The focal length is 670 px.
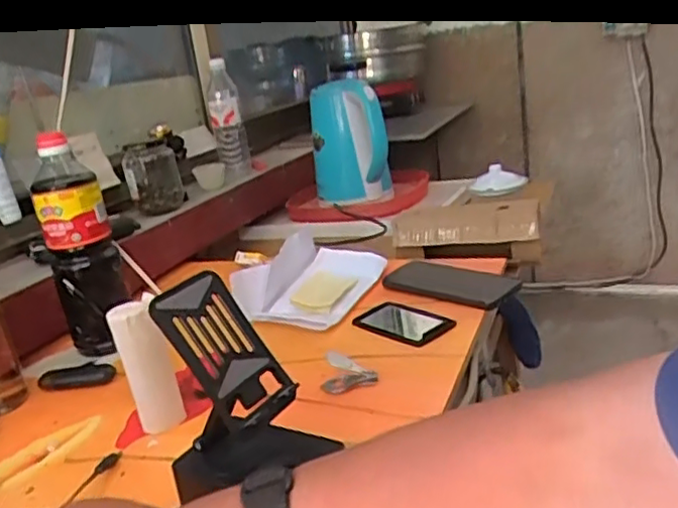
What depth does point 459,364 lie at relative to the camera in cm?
67.2

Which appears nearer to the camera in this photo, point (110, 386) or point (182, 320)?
point (182, 320)

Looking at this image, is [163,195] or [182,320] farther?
[163,195]

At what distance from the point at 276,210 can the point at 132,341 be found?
726 millimetres

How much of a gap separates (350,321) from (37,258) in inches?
16.40

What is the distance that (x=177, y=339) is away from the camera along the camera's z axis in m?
0.46

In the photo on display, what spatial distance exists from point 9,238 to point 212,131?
20.10 inches

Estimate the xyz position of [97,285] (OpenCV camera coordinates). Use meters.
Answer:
(-0.280, 0.037, 0.771)

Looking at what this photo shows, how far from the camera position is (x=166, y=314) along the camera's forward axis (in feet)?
1.51

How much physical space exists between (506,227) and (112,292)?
20.45 inches

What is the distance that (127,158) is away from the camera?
1039 millimetres

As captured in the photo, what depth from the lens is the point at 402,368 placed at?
0.66 metres

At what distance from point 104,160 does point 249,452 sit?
736mm

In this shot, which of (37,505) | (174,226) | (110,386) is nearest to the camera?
(37,505)

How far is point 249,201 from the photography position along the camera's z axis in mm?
1255

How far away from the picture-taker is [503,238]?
0.92 meters

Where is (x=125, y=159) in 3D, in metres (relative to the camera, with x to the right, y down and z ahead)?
(-0.334, -0.148, 1.042)

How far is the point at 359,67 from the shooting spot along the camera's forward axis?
1693mm

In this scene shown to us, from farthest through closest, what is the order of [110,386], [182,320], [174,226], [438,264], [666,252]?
1. [666,252]
2. [174,226]
3. [438,264]
4. [110,386]
5. [182,320]

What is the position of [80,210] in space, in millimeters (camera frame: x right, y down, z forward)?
(-289, -49, 743)

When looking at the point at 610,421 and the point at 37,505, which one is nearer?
the point at 610,421

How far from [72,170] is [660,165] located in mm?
1292

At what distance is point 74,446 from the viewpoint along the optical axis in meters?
0.61
